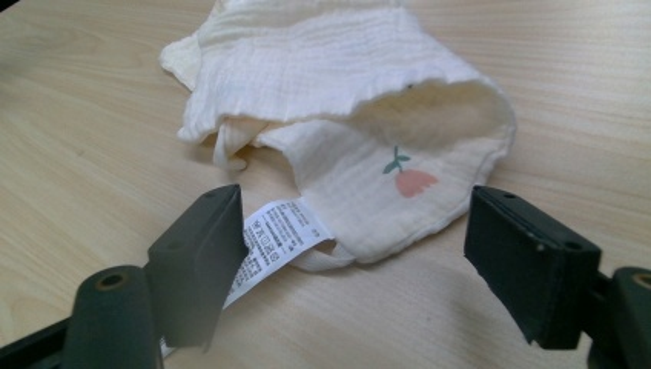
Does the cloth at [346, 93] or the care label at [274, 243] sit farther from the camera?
the cloth
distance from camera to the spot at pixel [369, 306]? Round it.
12 centimeters
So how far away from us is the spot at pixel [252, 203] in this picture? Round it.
16 centimeters
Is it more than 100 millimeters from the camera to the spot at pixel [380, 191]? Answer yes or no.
yes
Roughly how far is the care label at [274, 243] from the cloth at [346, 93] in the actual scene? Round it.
8 centimeters
